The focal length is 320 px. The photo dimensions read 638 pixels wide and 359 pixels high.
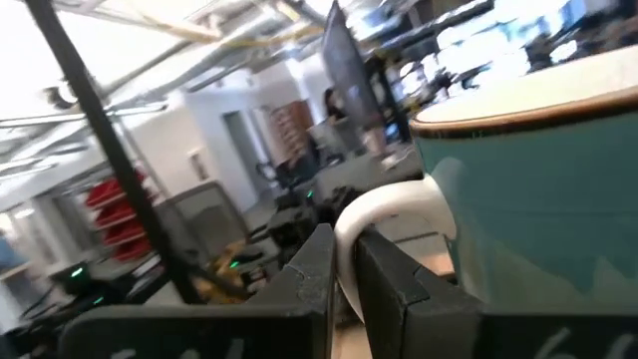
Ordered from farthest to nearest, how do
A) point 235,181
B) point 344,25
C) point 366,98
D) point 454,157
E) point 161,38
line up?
point 235,181 → point 161,38 → point 366,98 → point 344,25 → point 454,157

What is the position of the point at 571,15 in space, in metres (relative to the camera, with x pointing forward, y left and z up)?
(3.922, -3.148, 2.036)

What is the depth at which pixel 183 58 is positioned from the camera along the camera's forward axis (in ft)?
15.164

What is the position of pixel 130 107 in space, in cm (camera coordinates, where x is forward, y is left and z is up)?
(473.4, 273.5, 109.5)

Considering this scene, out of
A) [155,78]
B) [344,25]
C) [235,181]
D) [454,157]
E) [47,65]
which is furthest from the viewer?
[235,181]

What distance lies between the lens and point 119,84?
14.592 ft

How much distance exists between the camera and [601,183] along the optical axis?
68mm

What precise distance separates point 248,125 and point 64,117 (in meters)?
2.421

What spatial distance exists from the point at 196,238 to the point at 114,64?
368.7 centimetres

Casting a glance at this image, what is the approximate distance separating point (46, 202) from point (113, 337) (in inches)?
226.80

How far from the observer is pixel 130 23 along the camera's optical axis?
10.914 feet

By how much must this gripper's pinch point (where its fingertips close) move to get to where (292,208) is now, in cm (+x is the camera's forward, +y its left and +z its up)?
(38.4, 4.5, -2.3)

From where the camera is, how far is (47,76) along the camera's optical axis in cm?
341.1

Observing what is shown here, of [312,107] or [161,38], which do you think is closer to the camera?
[161,38]

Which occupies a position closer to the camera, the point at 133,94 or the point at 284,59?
the point at 133,94

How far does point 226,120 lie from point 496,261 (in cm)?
540.7

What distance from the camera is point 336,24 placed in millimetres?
890

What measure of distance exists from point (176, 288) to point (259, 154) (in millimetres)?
4744

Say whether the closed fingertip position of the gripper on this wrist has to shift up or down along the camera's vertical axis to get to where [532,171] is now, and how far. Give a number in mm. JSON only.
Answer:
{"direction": "up", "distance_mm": 21}

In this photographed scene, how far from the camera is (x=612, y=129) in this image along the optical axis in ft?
0.209

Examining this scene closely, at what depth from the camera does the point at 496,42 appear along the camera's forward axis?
4346 mm

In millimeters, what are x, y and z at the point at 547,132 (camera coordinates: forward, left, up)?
(69, -50, 11)

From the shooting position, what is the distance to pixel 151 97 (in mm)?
4813

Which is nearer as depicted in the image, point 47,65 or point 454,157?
point 454,157

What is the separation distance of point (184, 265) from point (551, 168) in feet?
2.396

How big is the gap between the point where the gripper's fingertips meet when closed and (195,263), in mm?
667

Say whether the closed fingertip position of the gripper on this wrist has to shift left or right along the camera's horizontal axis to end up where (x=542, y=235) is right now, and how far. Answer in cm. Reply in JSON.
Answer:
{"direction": "right", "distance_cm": 4.7}
